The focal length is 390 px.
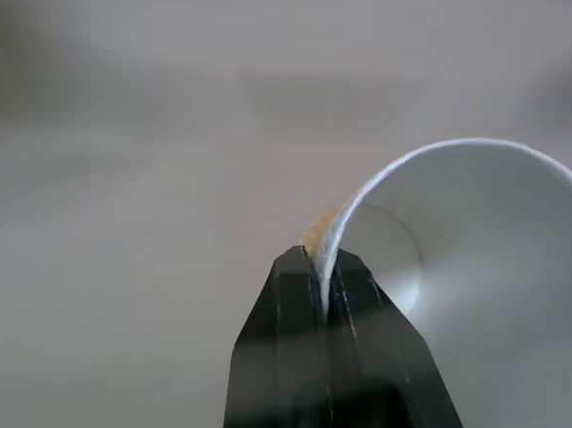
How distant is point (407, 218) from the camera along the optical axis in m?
0.144

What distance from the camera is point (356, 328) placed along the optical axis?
0.210ft

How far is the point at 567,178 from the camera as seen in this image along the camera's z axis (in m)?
0.082

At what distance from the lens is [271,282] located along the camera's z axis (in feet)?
0.245

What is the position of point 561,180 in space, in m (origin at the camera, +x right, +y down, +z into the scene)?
(0.058, -0.007, 0.082)

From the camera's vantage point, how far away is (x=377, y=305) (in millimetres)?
69

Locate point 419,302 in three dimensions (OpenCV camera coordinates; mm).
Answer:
(51, 34, 150)

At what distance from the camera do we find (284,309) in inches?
2.60

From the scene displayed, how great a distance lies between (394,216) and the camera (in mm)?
147

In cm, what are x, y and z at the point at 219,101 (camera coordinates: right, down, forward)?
(-3.1, -5.3, 18.2)

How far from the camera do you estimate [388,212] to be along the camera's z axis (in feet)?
0.479

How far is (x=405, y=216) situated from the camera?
0.469 feet
